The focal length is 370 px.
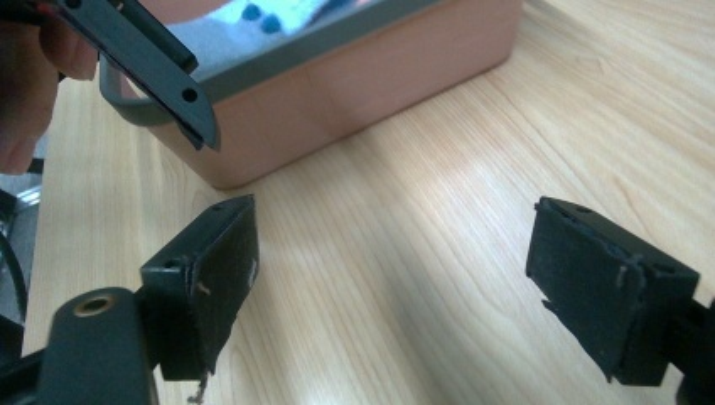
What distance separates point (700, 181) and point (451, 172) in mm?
127

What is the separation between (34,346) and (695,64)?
0.44m

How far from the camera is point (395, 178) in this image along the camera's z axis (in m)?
0.23

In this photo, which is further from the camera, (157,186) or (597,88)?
(157,186)

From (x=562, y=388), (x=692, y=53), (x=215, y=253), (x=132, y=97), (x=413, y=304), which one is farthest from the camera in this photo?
(x=692, y=53)

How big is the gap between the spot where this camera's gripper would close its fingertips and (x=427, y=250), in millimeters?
96

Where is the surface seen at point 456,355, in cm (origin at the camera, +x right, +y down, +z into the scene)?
(4.6, 7.1, 17.0)

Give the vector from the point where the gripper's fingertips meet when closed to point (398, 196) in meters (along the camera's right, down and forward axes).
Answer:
(0.017, -0.010, 0.111)

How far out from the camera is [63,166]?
309mm

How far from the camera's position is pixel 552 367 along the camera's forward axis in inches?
6.30

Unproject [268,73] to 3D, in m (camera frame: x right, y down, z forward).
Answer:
(-0.045, -0.065, 0.186)

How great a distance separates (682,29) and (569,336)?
0.765ft

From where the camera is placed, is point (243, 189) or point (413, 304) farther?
point (243, 189)

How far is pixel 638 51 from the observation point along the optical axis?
0.25 metres

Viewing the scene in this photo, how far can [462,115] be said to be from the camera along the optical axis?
0.25 meters

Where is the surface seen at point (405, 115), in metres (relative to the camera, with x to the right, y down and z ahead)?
(0.034, -0.061, 0.257)

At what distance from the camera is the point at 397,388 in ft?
0.55

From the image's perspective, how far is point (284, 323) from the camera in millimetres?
196

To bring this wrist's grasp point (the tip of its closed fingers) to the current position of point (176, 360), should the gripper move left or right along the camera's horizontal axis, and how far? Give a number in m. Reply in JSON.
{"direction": "left", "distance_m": 0.041}

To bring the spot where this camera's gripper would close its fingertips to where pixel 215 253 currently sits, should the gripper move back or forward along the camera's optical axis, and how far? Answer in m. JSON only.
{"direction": "back", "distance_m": 0.042}

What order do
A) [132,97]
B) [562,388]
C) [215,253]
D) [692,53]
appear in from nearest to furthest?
[215,253] < [562,388] < [132,97] < [692,53]

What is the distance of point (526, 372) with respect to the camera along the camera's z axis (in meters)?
0.16

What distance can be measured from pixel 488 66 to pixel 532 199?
0.11m

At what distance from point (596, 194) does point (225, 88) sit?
0.20 m

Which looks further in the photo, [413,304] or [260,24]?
[260,24]

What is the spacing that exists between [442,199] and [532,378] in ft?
0.33

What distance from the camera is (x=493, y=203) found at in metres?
0.21
